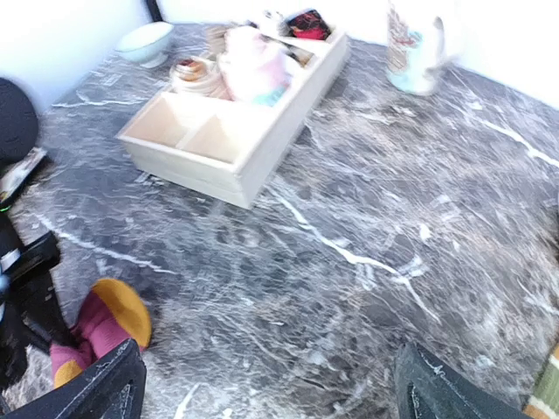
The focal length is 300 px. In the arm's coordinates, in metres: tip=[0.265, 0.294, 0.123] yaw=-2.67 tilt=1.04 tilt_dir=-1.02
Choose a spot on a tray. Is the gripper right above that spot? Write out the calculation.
Tray: pixel (218, 147)
Going straight down, the gripper lands at: (296, 373)
Error right in the image: about -0.074 m
Error up in the image: about 0.222 m
Image right, in the arm's axes = (cos(yaw), sin(yaw)) = (cos(-2.67), sin(-2.67)) = (-0.891, -0.454)
Image up, in the arm's axes = (-sin(yaw), cos(yaw)) = (0.454, -0.891)
Move = error right * image right + error up * image up = -0.074 * (-0.891, -0.454) + 0.222 * (0.454, -0.891) = (0.167, -0.164) m
Goal = tip + move = (0.265, 0.294) + (0.167, -0.164) = (0.432, 0.130) m
Distance to move = sqrt(0.167^2 + (-0.164)^2) = 0.234 m
Lined up (within 0.02 m)? 0.234 >= 0.02, so no
